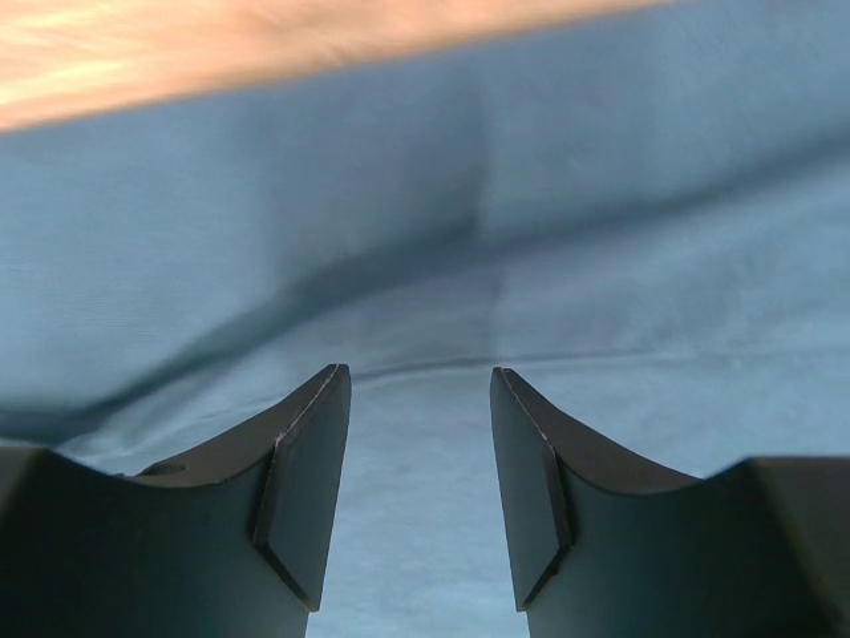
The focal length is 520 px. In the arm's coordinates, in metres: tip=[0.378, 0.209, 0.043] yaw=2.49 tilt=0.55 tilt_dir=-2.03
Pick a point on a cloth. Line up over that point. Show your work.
Cloth: at (438, 200)
Spot straight below the gripper: (427, 347)
Gap right in the image ≈ 0.003 m
Gap up in the image ≈ 0.049 m
Image right, in the arm's axes = (cos(yaw), sin(yaw)) = (cos(2.49), sin(2.49)) = (-0.795, 0.606)
Image up, in the arm's axes = (-sin(yaw), cos(yaw)) = (-0.606, -0.795)
Move = gap right * image right + gap up * image up = 0.003 * (-0.795, 0.606) + 0.049 * (-0.606, -0.795) = (-0.032, -0.037) m
New position = tip + move = (0.378, 0.209) + (-0.032, -0.037) = (0.346, 0.172) m
Distance to move = sqrt((-0.032)^2 + (-0.037)^2) = 0.049 m
Lined up to begin with (within 0.02 m)? 0.049 >= 0.02, so no
